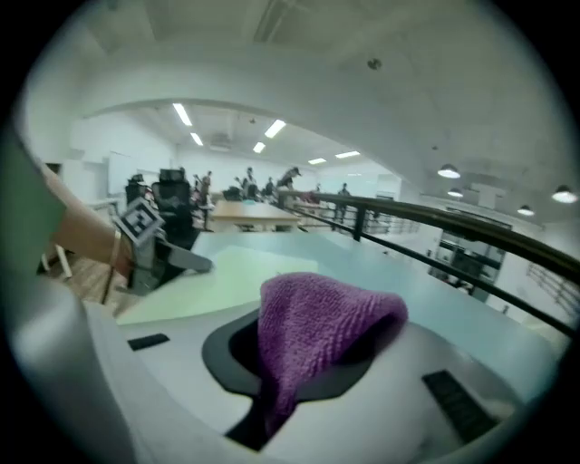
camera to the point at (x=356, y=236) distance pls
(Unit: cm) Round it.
88
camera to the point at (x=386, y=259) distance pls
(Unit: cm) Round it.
53
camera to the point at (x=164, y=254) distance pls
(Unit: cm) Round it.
19
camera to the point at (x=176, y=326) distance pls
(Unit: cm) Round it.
13
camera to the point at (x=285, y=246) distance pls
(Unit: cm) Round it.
57
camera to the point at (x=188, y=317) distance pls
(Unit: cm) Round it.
15
